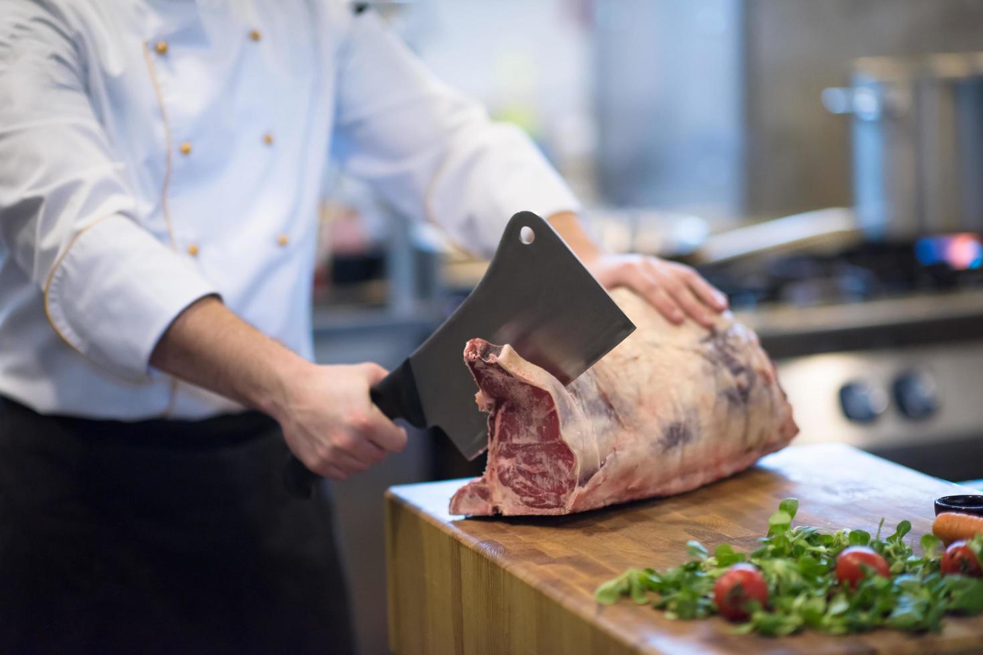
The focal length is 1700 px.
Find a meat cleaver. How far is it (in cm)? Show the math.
Location: (499, 314)
Opposite edges: (296, 494), (585, 270)
Span in the image = sqrt((585 - 296)**2 + (494 - 270)**2) = 366 px
Actual span ~ 33.8 cm
Depth = focal length * actual span / span in the image = 1700 * 33.8 / 366 = 157.0 cm
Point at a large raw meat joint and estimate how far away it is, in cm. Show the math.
Location: (624, 420)
Opposite edges: (450, 502), (777, 384)
Span in the image = sqrt((777 - 450)**2 + (502 - 384)**2) = 348 px
Actual span ~ 33.4 cm
Depth = focal length * actual span / span in the image = 1700 * 33.4 / 348 = 163.2 cm
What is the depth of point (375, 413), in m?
1.58
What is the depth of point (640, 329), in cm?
171.4
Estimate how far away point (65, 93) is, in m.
1.70
